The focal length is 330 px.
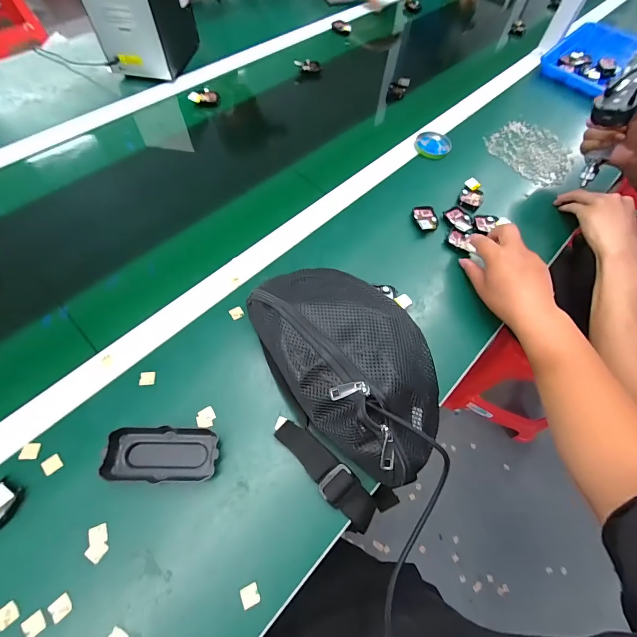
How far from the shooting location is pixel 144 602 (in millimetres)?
306

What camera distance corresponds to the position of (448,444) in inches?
43.04

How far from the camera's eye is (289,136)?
128.7 centimetres

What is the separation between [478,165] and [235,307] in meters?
0.527

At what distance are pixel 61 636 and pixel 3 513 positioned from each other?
12.4 centimetres

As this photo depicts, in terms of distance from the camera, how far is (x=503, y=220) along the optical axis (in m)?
0.529

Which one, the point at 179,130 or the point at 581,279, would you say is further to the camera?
the point at 179,130

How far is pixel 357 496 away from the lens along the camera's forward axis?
348mm

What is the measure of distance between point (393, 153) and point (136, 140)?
622 mm

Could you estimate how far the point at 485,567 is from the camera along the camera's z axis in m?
0.941

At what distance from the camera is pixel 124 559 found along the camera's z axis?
1.052 feet

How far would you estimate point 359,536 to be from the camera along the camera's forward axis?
1004 mm

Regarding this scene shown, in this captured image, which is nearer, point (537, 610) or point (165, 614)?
point (165, 614)

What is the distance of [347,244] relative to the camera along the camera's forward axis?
51.2cm

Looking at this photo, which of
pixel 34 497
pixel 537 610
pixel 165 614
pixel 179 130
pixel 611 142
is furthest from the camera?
pixel 537 610

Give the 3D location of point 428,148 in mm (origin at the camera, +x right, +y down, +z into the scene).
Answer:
(208, -321, 617)

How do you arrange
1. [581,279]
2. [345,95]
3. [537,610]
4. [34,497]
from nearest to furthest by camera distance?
[34,497], [581,279], [537,610], [345,95]

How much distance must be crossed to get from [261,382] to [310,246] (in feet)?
0.712

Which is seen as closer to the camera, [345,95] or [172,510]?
[172,510]

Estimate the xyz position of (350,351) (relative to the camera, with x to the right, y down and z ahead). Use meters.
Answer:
(0.033, 0.033, 0.337)

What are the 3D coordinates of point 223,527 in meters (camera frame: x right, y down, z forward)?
(-0.094, 0.208, 0.332)

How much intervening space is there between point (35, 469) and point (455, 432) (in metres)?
1.094

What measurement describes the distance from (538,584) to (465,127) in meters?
1.200
